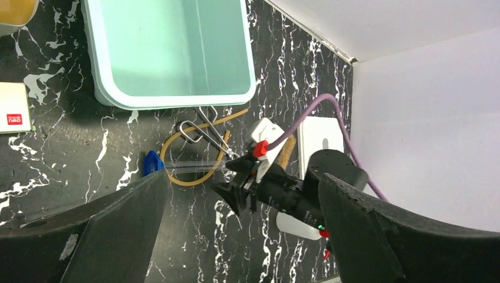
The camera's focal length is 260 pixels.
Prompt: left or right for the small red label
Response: left

